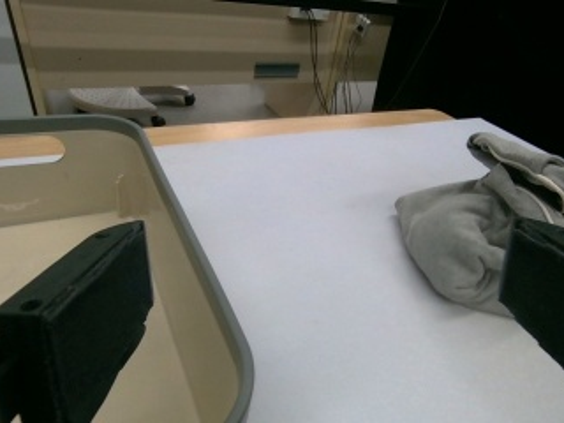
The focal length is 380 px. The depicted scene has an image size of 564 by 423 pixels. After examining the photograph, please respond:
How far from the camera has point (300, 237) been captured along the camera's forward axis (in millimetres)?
347

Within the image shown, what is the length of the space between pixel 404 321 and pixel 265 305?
0.342 ft

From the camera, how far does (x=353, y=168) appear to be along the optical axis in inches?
18.54

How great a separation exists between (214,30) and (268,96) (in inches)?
32.57

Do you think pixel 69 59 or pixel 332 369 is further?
pixel 69 59

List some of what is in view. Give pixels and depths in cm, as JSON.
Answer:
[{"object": "bin", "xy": [194, 256], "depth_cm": 18.7}, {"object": "cloth", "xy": [467, 226], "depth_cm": 29.0}]

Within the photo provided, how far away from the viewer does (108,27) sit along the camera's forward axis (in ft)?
4.095

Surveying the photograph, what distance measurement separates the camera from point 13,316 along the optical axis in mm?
57

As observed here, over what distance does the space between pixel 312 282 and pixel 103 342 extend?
23.9cm

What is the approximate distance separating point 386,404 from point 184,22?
141.5 cm

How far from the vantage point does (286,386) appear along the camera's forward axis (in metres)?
0.228

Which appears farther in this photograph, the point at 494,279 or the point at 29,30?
the point at 29,30

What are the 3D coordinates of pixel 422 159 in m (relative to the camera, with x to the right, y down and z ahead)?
(0.193, -0.072, 0.522)

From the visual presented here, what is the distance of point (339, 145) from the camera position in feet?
1.705

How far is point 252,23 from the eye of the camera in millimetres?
1430

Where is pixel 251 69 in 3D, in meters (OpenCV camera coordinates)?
(-0.124, -0.574, 1.541)

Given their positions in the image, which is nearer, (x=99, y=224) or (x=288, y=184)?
(x=99, y=224)

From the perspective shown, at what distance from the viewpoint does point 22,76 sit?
3.881 ft
